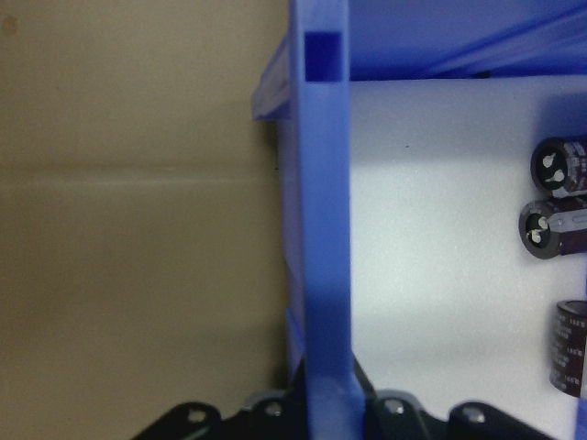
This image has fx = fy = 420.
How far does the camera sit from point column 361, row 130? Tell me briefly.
Its depth is about 8.2 in.

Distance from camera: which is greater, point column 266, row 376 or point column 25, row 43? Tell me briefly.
It's point column 266, row 376.

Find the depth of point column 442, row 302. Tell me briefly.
Looks like 9.2 in.

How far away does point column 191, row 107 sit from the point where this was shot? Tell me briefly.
The camera is 9.1 in from point column 191, row 107.

